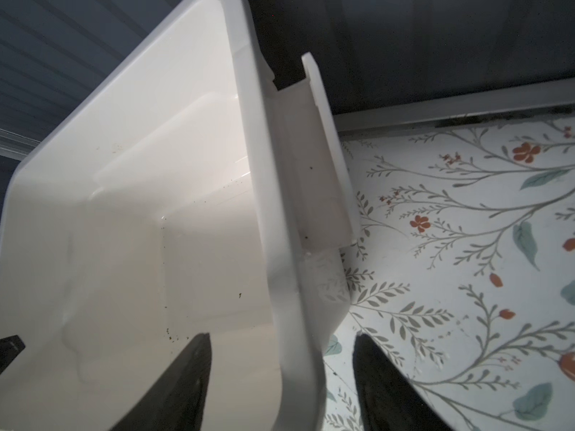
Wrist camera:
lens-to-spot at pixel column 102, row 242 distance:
0.32 meters
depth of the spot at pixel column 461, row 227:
0.21 meters
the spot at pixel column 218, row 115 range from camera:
0.22 meters
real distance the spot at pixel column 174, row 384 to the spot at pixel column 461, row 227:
0.23 meters
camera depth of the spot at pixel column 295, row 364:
0.09 meters
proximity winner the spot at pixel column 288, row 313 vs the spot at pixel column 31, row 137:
the spot at pixel column 288, row 313
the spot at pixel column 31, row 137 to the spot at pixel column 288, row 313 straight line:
0.78 meters
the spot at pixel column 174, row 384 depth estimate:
0.07 meters
